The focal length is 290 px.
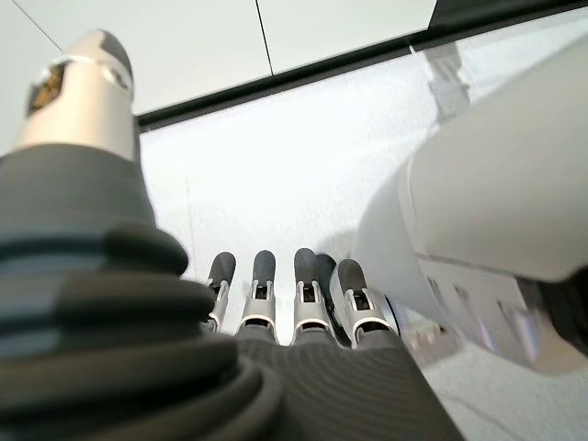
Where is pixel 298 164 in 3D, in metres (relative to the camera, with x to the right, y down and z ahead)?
(0.061, -0.100, 0.730)

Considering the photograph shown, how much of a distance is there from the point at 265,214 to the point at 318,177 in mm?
160

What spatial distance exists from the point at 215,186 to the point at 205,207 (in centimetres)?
5.8

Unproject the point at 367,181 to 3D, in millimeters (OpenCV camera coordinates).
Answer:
(224, -55, 694)

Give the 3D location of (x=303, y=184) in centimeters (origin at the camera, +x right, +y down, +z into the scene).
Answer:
(7.4, -5.0, 71.4)

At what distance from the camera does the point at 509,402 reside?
0.552m

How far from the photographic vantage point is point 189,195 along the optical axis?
73.5 cm

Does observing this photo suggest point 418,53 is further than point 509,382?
Yes

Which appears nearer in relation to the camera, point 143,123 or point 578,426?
point 578,426

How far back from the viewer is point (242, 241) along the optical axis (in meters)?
0.692

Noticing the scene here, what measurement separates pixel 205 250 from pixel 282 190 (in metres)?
0.238

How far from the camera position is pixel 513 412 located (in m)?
0.548

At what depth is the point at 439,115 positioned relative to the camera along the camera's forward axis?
0.718 metres

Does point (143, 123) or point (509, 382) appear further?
point (143, 123)

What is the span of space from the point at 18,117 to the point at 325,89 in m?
0.742

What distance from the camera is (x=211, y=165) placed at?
754 millimetres

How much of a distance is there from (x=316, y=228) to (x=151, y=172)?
45.7cm

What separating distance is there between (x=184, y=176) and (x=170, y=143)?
4.27 inches

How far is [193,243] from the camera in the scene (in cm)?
69.7

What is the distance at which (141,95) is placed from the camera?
2.292 ft

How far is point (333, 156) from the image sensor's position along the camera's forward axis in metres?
0.725
